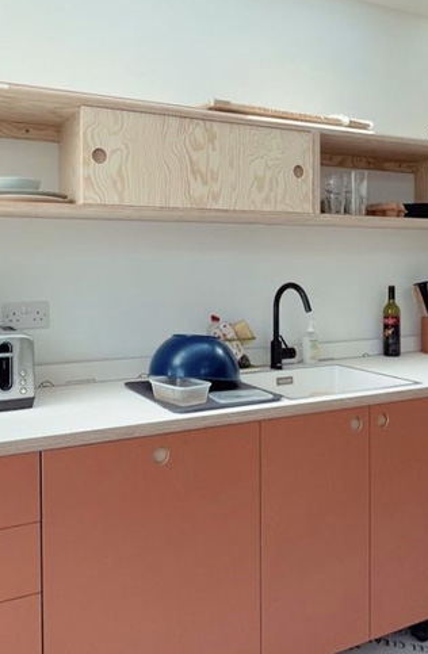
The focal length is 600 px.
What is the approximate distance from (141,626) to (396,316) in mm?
1578

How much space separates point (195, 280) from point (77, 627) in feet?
3.81

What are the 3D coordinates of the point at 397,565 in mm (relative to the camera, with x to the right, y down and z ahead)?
(560, 719, 1875)

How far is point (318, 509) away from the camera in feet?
5.63

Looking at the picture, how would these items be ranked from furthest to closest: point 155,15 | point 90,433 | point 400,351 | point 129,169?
point 400,351
point 155,15
point 129,169
point 90,433

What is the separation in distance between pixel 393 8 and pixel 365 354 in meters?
1.51

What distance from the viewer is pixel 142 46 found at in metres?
2.02

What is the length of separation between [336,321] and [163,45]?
1267 mm

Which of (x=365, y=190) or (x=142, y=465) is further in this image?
(x=365, y=190)

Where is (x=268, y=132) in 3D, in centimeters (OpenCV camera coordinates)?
(17, -62, 185)

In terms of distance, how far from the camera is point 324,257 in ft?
7.93

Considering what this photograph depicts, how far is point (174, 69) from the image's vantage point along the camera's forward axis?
2079 mm

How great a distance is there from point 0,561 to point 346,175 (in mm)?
1664

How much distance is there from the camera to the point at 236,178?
1816mm

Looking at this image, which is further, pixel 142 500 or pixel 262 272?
pixel 262 272

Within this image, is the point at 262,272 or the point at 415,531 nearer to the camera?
the point at 415,531

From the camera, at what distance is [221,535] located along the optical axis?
1581mm

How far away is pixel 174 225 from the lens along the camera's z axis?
6.95 ft

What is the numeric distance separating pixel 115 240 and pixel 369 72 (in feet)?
4.46

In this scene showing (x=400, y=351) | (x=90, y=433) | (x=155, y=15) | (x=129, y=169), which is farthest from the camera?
(x=400, y=351)

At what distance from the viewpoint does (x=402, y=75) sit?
2.57 metres

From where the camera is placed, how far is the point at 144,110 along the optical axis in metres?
1.66

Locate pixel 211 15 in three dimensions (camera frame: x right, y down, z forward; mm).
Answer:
(-7, -1156, 2123)
